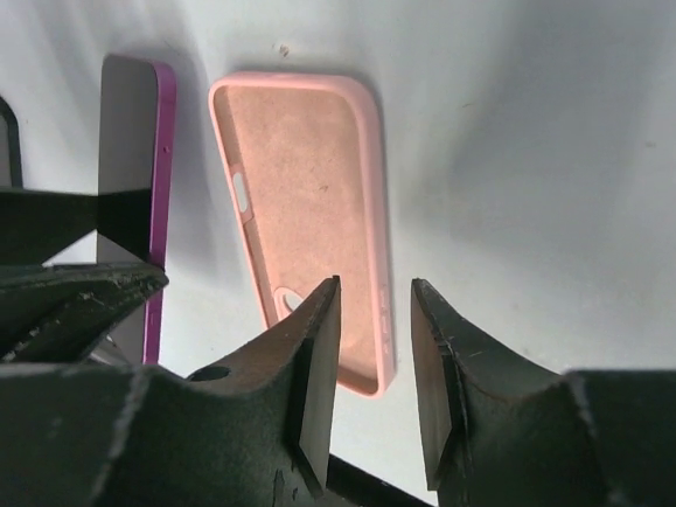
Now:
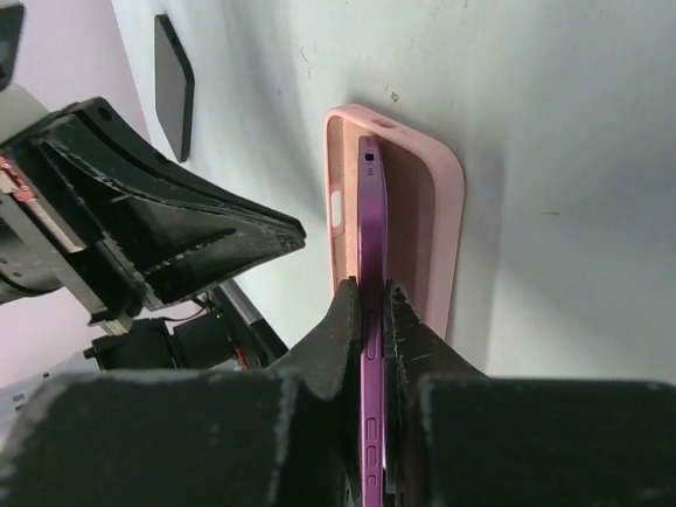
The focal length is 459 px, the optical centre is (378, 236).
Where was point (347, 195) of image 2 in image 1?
[249, 174]
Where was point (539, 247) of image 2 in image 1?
[462, 140]
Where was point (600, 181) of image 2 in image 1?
[503, 56]
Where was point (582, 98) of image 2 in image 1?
out of view
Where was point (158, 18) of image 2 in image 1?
out of view
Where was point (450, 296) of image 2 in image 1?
[384, 231]
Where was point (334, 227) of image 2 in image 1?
[242, 212]
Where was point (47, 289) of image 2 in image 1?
out of view
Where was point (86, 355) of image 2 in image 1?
out of view
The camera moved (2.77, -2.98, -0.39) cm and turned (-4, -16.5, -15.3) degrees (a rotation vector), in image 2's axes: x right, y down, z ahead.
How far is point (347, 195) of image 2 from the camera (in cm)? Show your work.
In image 1: (249, 174)
Lens distortion: small
Corrected for the turn = (249, 174) rotated by (4, 16.5, 15.3) degrees = (407, 130)
Parallax in y = 130 - 195 = -65 px
Pixels from centre = 130 - 236 = -106 px
Depth = (focal length · move down - pixels from centre · move ahead) / parallax = (459 · (-2.98) - (-106) · (-0.39)) / (-65) = (-1367.82 - 41.34) / (-65) = -1409.16 / (-65) = 21.7 cm
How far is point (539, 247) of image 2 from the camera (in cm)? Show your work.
In image 1: (462, 140)
Lens distortion: small
Corrected for the turn = (462, 140) rotated by (4, 16.5, 15.3) degrees = (643, 142)
Parallax in y = 142 - 247 = -105 px
Pixels from centre = 142 - 236 = -94 px
Depth = (focal length · move down - pixels from centre · move ahead) / parallax = (459 · (-2.98) - (-94) · (-0.39)) / (-105) = (-1367.82 - 36.66) / (-105) = -1404.48 / (-105) = 13.4 cm
